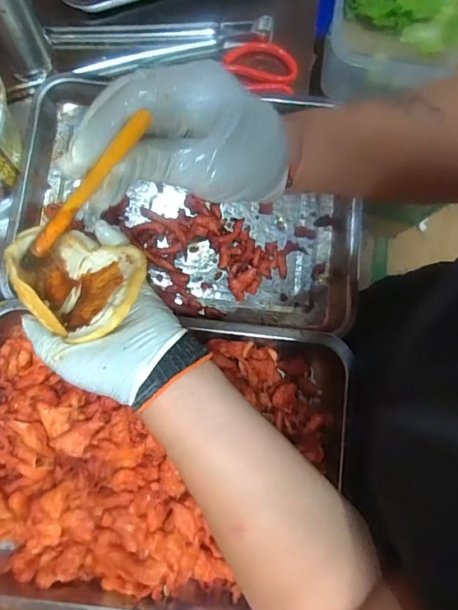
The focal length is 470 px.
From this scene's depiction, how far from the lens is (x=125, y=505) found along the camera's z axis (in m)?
0.465

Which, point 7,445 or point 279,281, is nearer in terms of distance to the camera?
point 7,445

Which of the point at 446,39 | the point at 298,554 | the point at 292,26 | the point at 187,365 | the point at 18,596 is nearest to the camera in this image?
the point at 298,554

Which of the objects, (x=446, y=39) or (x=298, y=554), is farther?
(x=446, y=39)

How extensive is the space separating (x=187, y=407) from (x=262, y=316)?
24.5cm

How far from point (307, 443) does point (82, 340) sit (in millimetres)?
264

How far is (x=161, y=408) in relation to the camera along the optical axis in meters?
0.324

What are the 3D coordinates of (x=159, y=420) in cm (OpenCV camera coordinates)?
(-5.0, 8.0, 32.4)

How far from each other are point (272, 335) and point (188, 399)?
0.621 ft

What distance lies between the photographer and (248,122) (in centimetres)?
26.8

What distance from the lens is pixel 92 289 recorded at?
15.09 inches

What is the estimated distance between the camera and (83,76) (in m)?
0.543

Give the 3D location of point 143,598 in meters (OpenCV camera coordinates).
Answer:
(-0.084, 0.284, 0.455)

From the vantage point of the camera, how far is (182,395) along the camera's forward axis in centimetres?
32.4

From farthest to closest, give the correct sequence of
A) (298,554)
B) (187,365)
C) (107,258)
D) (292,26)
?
(292,26)
(107,258)
(187,365)
(298,554)

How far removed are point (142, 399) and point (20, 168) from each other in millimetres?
351

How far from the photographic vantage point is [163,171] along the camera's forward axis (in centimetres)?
26.0

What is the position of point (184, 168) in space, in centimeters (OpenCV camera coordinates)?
(-2.6, -7.9, 26.3)

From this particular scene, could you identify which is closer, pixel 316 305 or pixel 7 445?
pixel 7 445

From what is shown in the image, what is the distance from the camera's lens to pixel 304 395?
53.0cm

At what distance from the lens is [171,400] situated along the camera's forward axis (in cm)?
32.3

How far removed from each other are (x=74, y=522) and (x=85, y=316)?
229mm

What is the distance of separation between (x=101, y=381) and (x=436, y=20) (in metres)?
0.779
